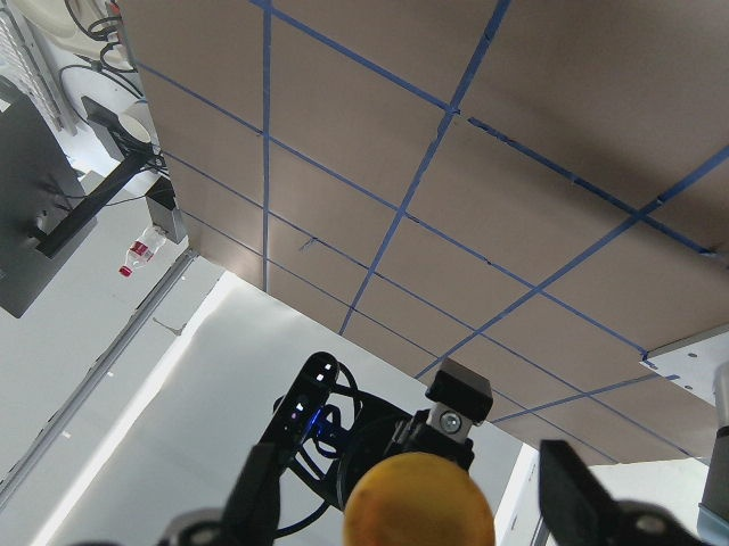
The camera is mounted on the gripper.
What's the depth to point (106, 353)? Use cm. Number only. 131.9
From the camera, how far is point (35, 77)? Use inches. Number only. 45.6
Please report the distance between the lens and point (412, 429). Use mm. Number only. 249
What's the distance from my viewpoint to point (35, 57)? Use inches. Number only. 43.7
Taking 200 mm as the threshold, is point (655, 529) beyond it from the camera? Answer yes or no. no
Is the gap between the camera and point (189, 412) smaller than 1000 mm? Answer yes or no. no
